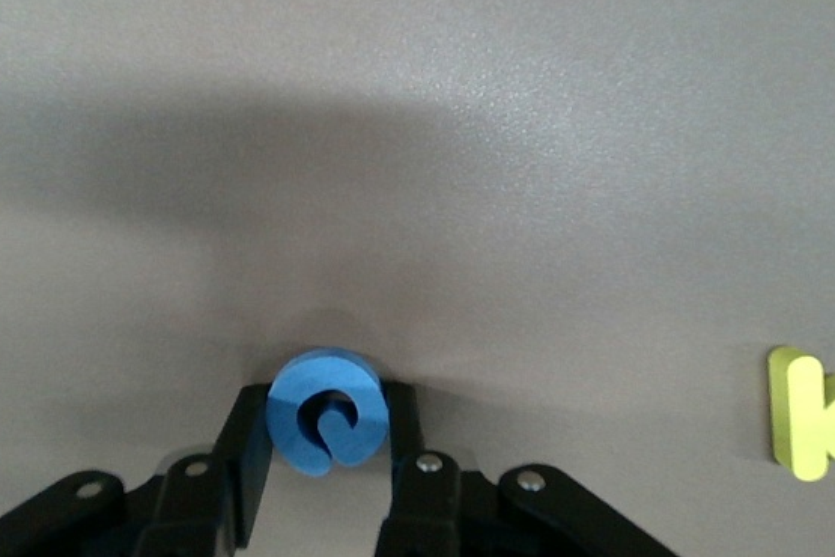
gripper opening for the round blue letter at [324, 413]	30mm.
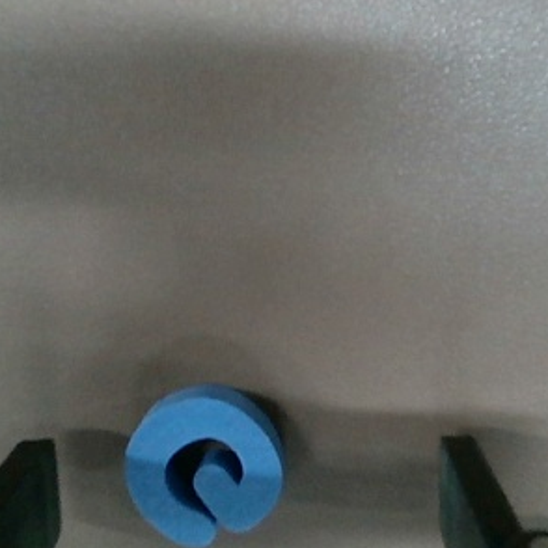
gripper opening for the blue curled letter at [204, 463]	33mm.
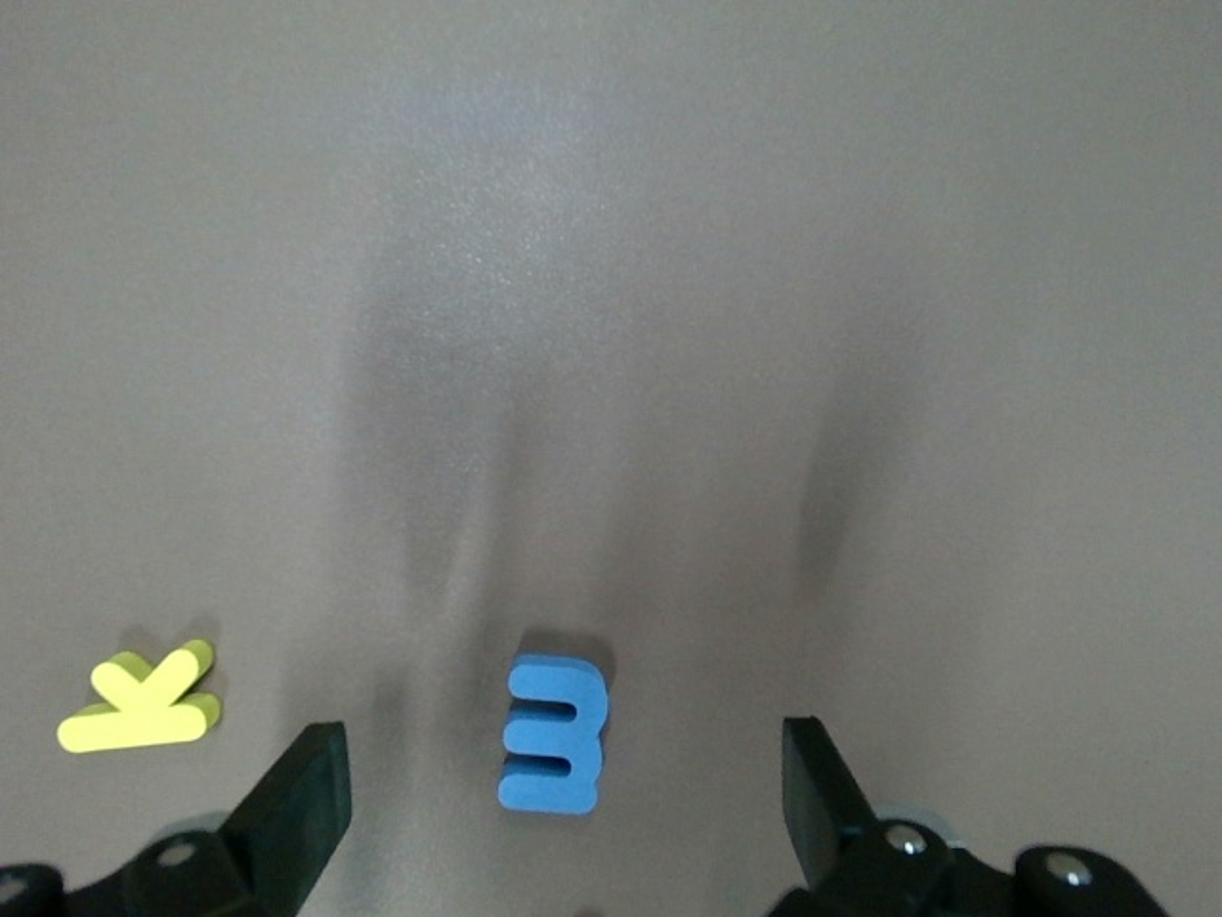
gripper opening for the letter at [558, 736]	23mm.
